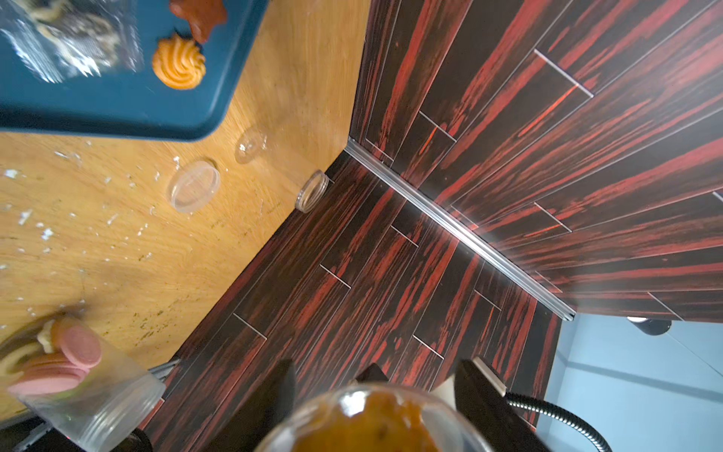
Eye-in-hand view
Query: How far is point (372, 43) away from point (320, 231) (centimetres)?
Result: 46.4 cm.
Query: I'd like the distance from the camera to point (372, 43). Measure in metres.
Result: 0.527 m.
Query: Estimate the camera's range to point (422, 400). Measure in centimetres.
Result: 7.9 cm.
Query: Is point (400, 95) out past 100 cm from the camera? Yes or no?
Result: No.
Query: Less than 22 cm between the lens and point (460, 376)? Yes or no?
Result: Yes.
